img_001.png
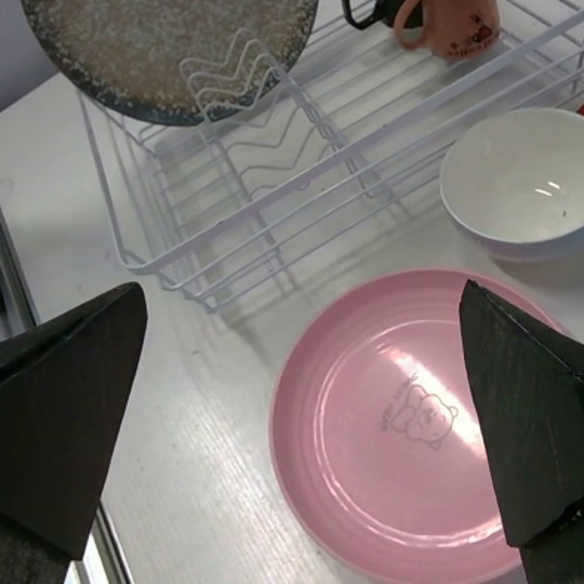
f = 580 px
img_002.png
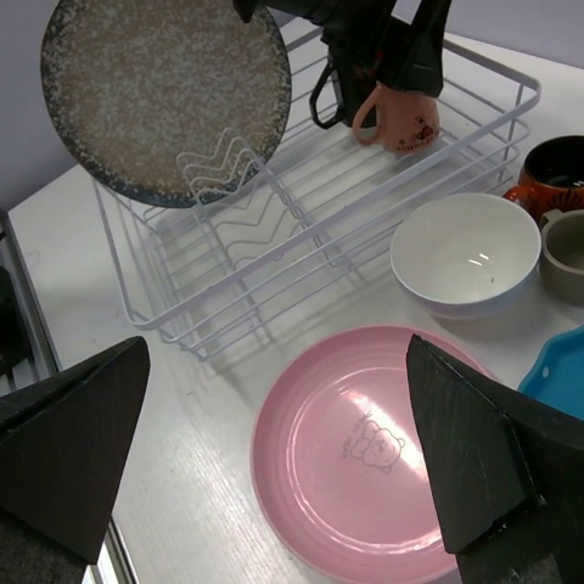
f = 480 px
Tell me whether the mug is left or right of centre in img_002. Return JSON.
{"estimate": "right"}
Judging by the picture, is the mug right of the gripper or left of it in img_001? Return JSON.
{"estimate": "right"}
